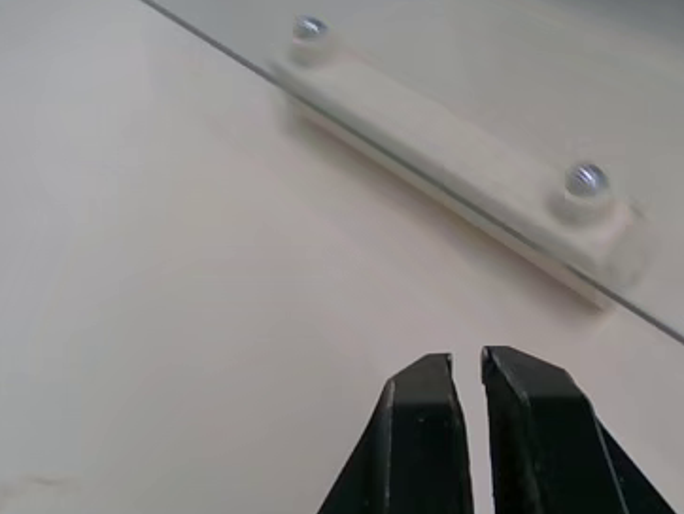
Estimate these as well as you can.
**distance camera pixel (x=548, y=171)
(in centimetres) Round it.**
around 18 centimetres

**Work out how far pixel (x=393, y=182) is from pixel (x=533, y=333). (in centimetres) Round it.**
around 7 centimetres

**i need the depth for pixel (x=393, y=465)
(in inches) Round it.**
around 3 inches

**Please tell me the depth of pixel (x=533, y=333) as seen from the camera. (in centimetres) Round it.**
around 18 centimetres

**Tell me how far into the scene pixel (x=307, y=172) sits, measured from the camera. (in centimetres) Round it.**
around 23 centimetres

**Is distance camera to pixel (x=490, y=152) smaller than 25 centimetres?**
yes

